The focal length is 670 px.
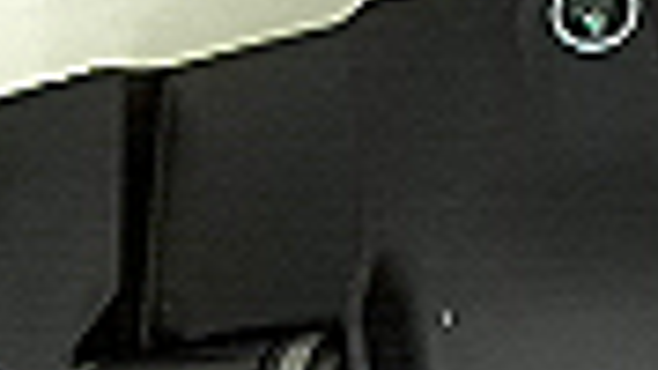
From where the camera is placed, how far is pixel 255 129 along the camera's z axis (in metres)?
0.543

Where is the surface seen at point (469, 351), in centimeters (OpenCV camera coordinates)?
(8.6, 10.1, 39.7)

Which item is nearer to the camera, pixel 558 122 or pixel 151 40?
pixel 558 122

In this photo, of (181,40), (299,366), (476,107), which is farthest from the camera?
(181,40)

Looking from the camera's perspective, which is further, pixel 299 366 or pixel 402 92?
pixel 402 92

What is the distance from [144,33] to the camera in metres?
0.899

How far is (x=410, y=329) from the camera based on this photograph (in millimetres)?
410

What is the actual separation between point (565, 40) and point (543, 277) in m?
0.152

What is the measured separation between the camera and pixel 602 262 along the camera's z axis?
1.262 ft

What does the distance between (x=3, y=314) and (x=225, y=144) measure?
0.214 metres

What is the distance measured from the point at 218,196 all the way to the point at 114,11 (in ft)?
1.604

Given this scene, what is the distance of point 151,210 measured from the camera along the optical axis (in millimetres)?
550

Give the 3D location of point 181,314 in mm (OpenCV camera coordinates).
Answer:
(-109, 98, 518)

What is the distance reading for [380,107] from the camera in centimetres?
45.5

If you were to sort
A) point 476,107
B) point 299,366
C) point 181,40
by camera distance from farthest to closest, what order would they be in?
point 181,40
point 476,107
point 299,366

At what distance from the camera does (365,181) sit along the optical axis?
0.444 meters

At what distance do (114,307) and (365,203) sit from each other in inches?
8.11

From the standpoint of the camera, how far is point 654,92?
393 mm

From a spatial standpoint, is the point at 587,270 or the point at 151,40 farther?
the point at 151,40

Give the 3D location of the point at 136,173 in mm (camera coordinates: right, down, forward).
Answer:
(-148, -8, 548)

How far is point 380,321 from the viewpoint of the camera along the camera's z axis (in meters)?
0.417

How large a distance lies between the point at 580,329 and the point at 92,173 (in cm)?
38.2

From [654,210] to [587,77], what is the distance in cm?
9.4
